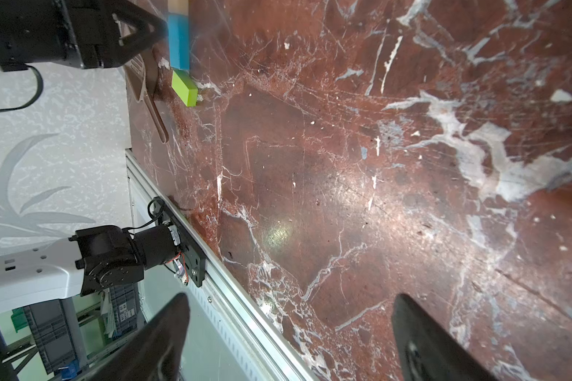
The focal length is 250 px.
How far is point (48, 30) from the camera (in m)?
0.212
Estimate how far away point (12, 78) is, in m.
0.468
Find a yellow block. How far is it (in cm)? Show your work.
Location: (184, 85)
Opposite edges: (172, 71), (196, 102)
Apparent size = sqrt((196 - 172)^2 + (102 - 71)^2) = 39 px
Actual size ≈ 5.5 cm
Depth = focal length * actual size / apparent size = 250 * 5.5 / 39 = 35.3 cm
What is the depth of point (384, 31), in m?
0.155
